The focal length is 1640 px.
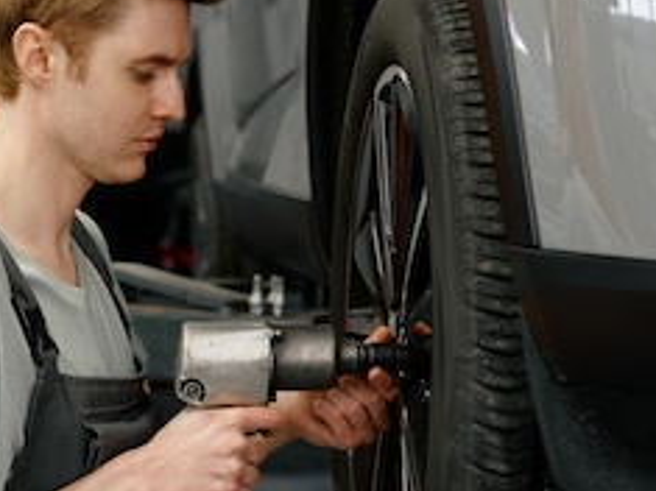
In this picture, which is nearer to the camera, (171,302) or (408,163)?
(408,163)

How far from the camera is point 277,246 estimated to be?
318 centimetres

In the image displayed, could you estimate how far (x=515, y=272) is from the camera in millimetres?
1293

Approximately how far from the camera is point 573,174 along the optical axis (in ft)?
3.98

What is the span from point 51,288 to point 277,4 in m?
1.34

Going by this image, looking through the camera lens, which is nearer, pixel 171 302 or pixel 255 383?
pixel 255 383

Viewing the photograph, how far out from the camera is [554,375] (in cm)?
133

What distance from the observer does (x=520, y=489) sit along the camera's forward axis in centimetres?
142

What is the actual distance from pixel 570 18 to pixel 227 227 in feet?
10.9

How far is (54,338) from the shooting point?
1.53 metres

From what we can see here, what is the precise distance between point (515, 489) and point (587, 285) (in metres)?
0.28

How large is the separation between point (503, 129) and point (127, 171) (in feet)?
1.26

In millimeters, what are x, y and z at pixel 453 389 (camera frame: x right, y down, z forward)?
(106, 123, 1413)

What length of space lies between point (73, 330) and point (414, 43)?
0.42 m

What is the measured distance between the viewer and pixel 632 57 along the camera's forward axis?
1.14 m

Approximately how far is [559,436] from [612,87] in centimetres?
32

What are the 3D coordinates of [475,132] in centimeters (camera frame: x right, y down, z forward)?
(12, -10, 142)

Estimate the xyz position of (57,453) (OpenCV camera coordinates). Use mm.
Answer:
(-252, 194, 1511)

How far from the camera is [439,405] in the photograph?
56.7 inches

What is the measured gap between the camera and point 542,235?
125cm
